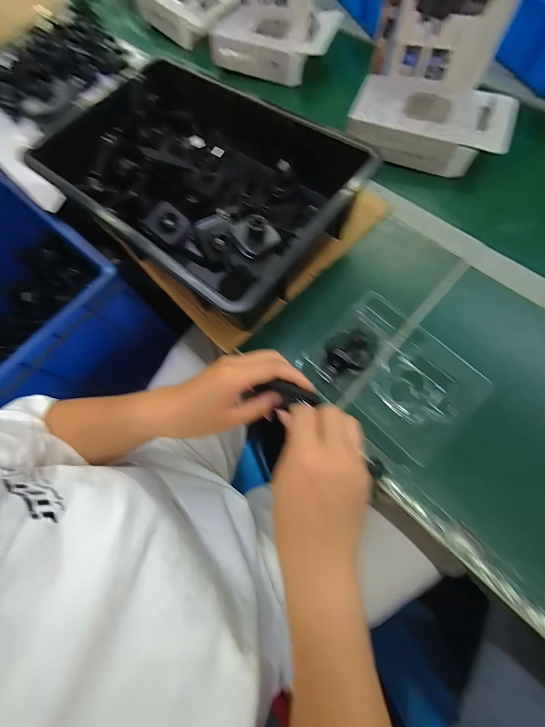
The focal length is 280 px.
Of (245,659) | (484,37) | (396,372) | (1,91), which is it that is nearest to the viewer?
(245,659)

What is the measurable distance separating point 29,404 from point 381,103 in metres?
0.648

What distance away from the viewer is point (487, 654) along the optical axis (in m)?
0.491

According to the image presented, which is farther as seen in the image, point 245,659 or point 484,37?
point 484,37

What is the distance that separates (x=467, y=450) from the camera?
17.76 inches

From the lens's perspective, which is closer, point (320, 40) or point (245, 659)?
point (245, 659)

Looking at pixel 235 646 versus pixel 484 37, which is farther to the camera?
pixel 484 37

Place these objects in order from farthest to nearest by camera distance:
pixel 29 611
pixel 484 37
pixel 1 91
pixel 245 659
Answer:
1. pixel 1 91
2. pixel 484 37
3. pixel 245 659
4. pixel 29 611

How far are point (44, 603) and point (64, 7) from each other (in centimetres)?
129.2

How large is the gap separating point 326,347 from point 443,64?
0.480 metres

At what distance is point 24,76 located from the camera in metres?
0.506

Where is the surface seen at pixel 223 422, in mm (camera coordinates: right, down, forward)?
(-44, 51, 259)

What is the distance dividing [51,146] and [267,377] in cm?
46.5

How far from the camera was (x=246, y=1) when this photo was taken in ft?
1.688

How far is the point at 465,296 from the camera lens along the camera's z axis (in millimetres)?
396

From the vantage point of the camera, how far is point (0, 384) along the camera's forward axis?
42.5 cm

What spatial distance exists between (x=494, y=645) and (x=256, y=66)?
112.5 cm

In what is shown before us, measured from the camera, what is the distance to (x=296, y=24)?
0.480 m

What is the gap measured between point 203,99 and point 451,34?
1.164 ft

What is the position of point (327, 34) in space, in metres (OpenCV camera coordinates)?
(0.102, -0.608, 0.475)

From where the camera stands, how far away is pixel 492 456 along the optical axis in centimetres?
43.1

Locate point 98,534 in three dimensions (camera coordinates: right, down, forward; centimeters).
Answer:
(-13.1, 12.7, 22.2)

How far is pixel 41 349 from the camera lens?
0.442m
